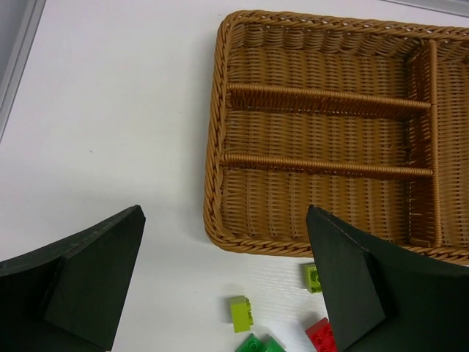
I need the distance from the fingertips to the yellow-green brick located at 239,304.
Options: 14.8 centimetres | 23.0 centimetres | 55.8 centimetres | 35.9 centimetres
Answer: 23.0 centimetres
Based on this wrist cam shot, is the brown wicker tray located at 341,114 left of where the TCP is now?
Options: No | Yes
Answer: No
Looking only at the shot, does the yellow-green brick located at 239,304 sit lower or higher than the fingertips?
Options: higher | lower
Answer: lower
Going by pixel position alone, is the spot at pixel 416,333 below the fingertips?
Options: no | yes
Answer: yes
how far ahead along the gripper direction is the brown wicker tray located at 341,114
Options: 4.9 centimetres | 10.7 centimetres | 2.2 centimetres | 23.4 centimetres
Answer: 23.4 centimetres
